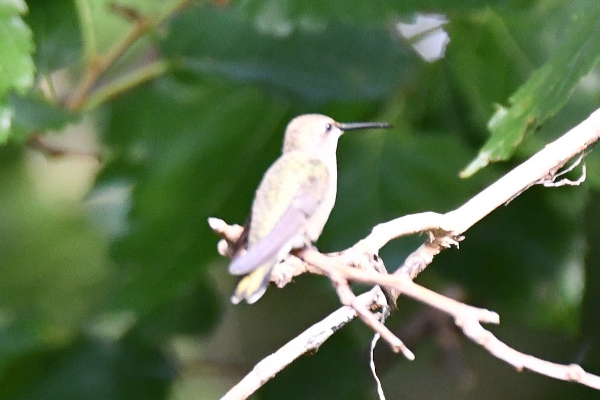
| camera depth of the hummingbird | 391 millimetres. |
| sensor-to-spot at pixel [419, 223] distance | 359 millimetres. |
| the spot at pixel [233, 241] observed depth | 394 millimetres. |
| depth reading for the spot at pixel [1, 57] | 426 millimetres. |
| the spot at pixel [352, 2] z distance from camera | 566 millimetres. |
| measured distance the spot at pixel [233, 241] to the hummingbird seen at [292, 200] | 26 millimetres. |
